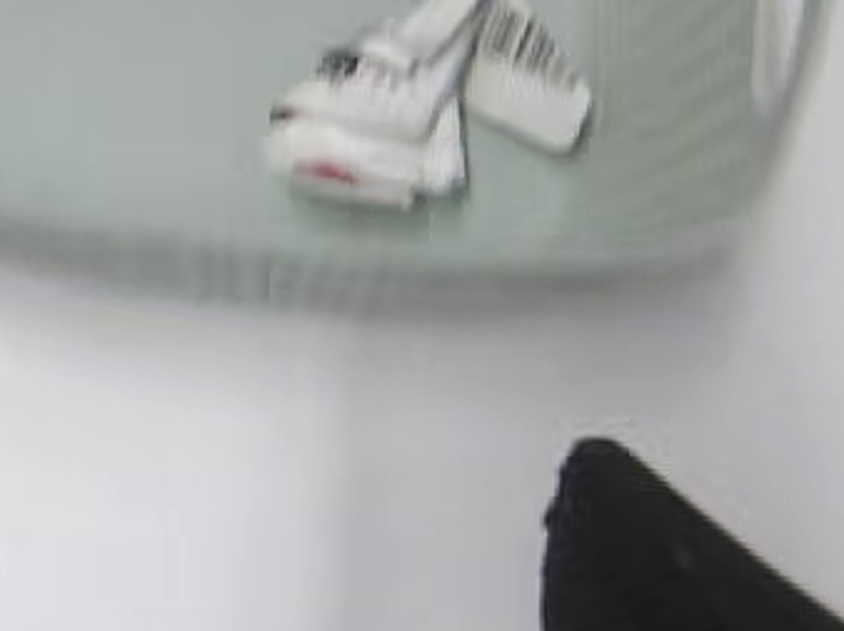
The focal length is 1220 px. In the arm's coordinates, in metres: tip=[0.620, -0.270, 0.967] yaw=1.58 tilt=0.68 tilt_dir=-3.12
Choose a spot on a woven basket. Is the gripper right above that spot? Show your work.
Woven basket: pixel (196, 238)
Spot straight below the gripper: (257, 585)
Offset right in the picture ≈ -0.010 m
Offset up in the picture ≈ 0.058 m
Picture right, in the arm's axes = (cos(yaw), sin(yaw)) = (cos(1.58), sin(1.58)) = (-0.009, 1.000)
Picture up, in the arm's axes = (-sin(yaw), cos(yaw)) = (-1.000, -0.009)
Move = offset right · picture right + offset up · picture up = -0.010 · (-0.009, 1.000) + 0.058 · (-1.000, -0.009) = (-0.058, -0.011) m
Goal = tip + move = (0.620, -0.270) + (-0.058, -0.011) = (0.562, -0.281) m
Length of the move = √((-0.058)² + (-0.011)²) = 0.059 m
Lined up (within 0.02 m)? 0.059 ≥ 0.02, so no
